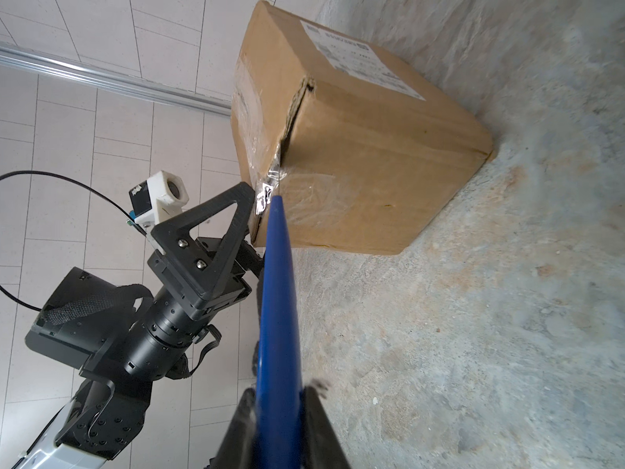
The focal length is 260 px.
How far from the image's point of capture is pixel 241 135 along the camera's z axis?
0.24m

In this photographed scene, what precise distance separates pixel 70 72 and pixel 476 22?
807 mm

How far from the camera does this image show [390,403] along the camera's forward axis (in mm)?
281

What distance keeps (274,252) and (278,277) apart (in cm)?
1.4

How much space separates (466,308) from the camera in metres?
0.23

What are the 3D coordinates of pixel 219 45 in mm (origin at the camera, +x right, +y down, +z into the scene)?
(-210, -389, 586)

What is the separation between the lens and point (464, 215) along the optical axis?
23.6 cm

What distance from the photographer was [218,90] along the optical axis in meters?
0.71

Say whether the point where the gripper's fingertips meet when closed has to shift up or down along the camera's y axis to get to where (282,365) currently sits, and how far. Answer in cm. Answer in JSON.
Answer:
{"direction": "up", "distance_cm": 2.0}

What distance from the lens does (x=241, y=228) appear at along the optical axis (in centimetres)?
19.0

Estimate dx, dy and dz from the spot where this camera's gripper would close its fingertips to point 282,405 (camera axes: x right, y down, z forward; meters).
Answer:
(0.007, -0.013, -0.021)

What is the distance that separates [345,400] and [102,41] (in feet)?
2.64

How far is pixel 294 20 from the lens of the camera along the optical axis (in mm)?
229

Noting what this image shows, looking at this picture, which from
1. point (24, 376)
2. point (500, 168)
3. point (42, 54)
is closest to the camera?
point (500, 168)

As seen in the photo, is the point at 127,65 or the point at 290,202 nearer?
the point at 290,202

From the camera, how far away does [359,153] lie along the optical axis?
0.586 feet

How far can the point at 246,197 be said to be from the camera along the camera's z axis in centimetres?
19.0

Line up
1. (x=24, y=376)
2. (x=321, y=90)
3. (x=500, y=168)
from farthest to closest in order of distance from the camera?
(x=24, y=376)
(x=500, y=168)
(x=321, y=90)

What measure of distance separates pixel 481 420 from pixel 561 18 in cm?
25.6

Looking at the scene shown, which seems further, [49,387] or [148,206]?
[49,387]

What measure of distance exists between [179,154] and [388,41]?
0.58 m

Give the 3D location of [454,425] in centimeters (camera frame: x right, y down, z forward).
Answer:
(11.4, 14.5, 22.2)

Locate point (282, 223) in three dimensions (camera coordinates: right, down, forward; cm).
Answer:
(-1.5, -0.4, 12.6)

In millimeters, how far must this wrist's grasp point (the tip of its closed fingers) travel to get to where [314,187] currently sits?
134

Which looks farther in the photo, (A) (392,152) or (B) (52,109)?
(B) (52,109)

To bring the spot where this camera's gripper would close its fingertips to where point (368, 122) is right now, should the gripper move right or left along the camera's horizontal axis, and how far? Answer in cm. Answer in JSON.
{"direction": "right", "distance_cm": 4.6}

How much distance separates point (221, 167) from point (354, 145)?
2.171 ft
